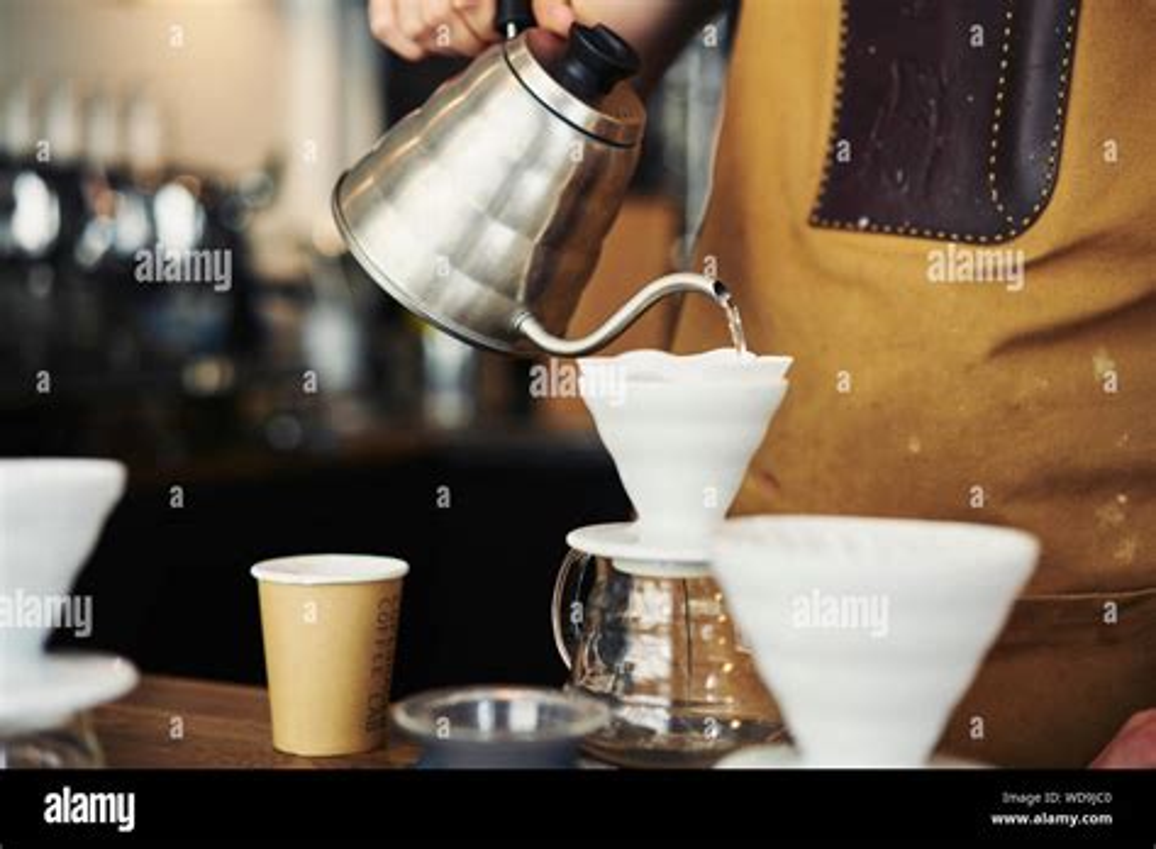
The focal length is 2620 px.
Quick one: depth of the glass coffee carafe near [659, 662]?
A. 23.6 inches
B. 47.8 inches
B
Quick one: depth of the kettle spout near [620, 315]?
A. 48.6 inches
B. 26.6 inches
A
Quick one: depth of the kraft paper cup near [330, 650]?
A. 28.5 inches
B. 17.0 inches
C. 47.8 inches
C
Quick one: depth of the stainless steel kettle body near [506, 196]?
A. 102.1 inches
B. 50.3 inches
B
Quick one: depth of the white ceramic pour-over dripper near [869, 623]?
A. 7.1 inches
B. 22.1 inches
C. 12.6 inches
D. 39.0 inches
D
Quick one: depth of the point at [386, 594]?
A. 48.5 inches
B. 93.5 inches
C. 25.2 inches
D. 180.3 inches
A
